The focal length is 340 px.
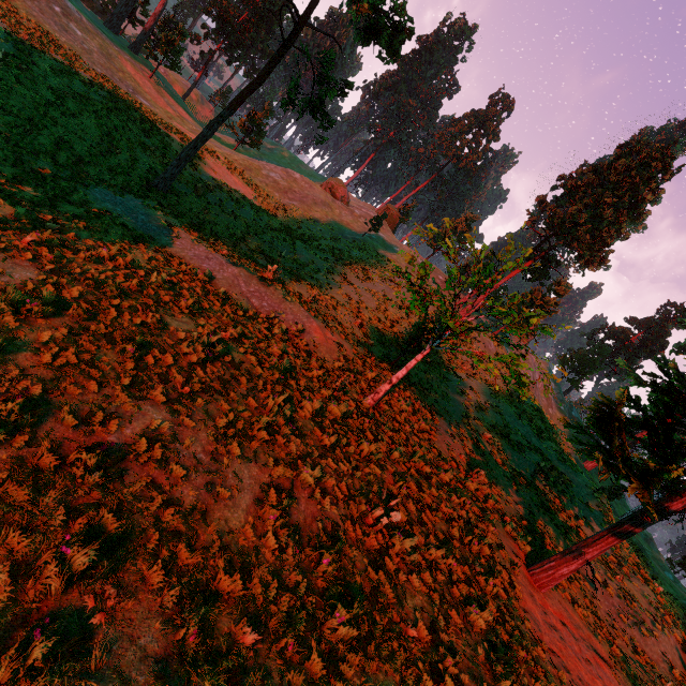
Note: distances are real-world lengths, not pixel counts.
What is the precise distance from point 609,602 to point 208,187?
30.2 meters

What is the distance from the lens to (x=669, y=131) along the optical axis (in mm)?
72312

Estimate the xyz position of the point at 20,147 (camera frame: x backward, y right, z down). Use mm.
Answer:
(-14539, -13653, -8292)

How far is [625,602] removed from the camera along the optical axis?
12.0m

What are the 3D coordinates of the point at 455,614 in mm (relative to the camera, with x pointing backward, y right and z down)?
(-6703, 2189, 5310)

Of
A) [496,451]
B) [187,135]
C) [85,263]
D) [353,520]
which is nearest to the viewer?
[353,520]

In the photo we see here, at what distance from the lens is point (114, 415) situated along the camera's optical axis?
579 cm

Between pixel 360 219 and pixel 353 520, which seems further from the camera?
pixel 360 219

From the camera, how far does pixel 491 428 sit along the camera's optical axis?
18.6 m

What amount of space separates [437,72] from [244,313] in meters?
85.9

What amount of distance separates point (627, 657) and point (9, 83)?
3330 centimetres

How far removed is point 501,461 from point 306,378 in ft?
36.3

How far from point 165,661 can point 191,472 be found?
95.4 inches

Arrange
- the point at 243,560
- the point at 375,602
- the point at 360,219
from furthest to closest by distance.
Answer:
1. the point at 360,219
2. the point at 375,602
3. the point at 243,560

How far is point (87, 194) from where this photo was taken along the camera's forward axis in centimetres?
1493

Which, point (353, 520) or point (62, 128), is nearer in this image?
point (353, 520)

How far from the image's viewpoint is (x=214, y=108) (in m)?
70.8

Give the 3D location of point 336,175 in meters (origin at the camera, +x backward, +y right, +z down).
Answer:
(-77.69, -1.58, -37.99)

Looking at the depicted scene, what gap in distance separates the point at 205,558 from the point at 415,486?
6.27 m

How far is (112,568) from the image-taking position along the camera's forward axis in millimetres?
4254

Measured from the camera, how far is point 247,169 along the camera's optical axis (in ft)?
118

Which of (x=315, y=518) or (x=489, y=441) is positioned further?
(x=489, y=441)

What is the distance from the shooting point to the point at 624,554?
48.7ft
